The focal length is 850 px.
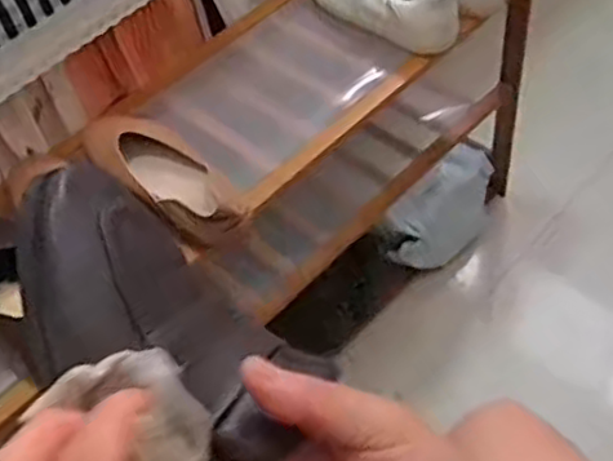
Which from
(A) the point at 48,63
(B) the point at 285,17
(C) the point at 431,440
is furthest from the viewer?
(B) the point at 285,17

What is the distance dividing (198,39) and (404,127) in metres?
0.312

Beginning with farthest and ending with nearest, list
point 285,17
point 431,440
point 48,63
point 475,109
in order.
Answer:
point 475,109, point 285,17, point 48,63, point 431,440

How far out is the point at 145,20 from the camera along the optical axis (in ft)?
3.219

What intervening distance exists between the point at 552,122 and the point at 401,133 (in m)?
1.071

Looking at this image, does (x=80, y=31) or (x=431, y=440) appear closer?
(x=431, y=440)

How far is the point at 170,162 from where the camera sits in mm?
859

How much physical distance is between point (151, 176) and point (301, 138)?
16.2cm

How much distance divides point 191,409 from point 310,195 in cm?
79.1

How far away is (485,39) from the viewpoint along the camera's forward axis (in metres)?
1.186

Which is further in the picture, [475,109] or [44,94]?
[475,109]

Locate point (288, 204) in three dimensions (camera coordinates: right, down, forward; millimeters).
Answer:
(-23, -34, 1034)

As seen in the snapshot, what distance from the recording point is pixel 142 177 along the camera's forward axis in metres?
0.842

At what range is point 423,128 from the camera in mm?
1186

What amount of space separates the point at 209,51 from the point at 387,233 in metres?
0.364

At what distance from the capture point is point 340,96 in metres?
0.946

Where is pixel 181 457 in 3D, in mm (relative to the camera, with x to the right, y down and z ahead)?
(-38, 68, 264)

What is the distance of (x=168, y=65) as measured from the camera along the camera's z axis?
3.413 ft

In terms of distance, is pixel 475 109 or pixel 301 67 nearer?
pixel 301 67

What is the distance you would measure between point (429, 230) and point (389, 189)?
0.123m

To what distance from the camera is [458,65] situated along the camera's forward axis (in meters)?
1.203

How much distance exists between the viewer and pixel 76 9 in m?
0.898

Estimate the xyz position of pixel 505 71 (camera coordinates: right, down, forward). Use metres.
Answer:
(0.285, -0.230, 1.209)
